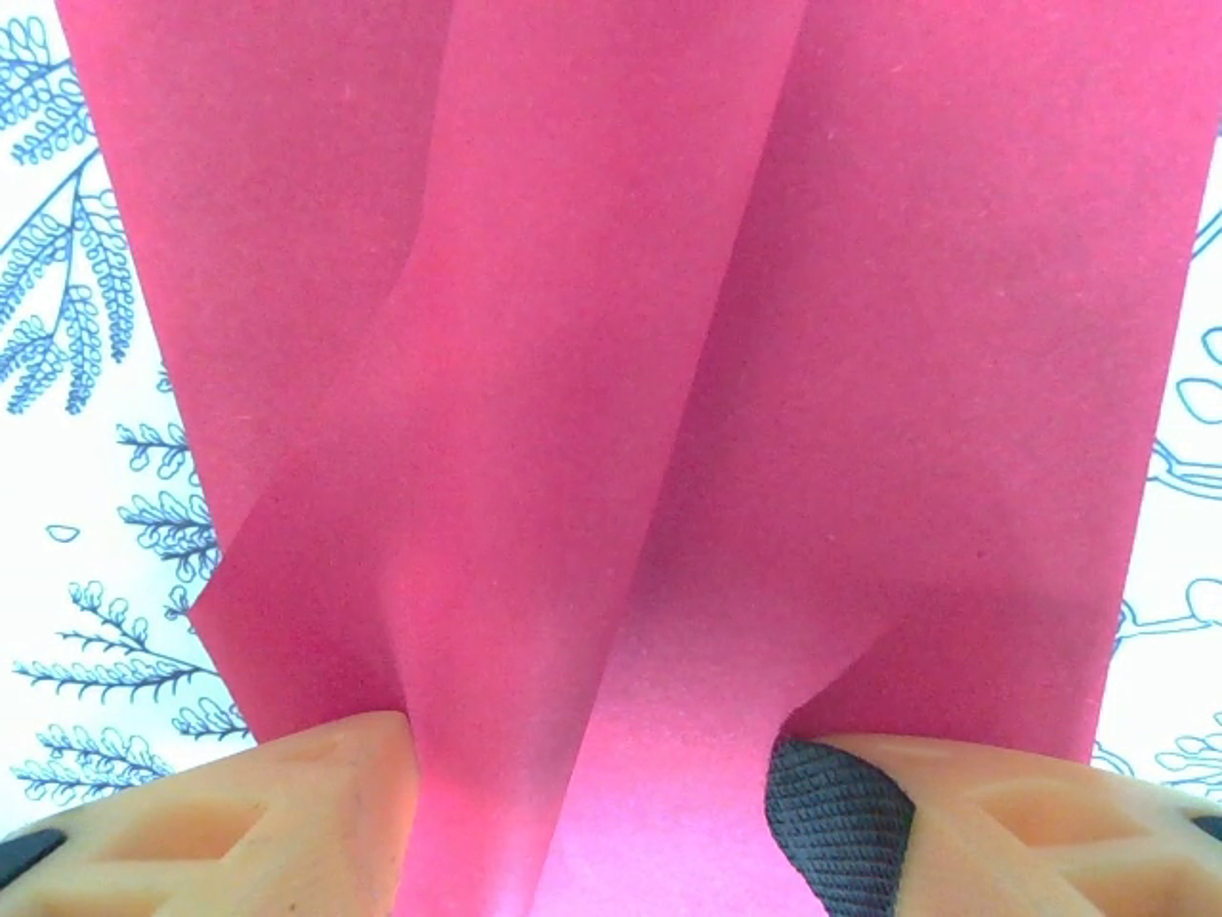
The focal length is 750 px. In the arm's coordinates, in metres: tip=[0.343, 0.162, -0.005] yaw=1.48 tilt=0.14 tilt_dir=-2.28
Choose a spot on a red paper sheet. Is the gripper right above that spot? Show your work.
Red paper sheet: at (739, 409)
Going straight down, the gripper lands at: (626, 742)
Error right in the picture ~ 0.013 m
Error up in the picture ~ 0.044 m
Picture right, in the arm's axes = (cos(yaw), sin(yaw)) = (cos(1.48), sin(1.48)) = (0.091, 0.996)
Picture up, in the arm's axes = (-sin(yaw), cos(yaw)) = (-0.996, 0.091)
Move = error right * picture right + error up * picture up = 0.013 * (0.091, 0.996) + 0.044 * (-0.996, 0.091) = (-0.043, 0.017) m
New position = tip + move = (0.343, 0.162) + (-0.043, 0.017) = (0.300, 0.179) m
Distance to move = sqrt((-0.043)**2 + 0.017**2) = 0.046 m
Lined up (within 0.02 m)? 0.046 >= 0.02, so no
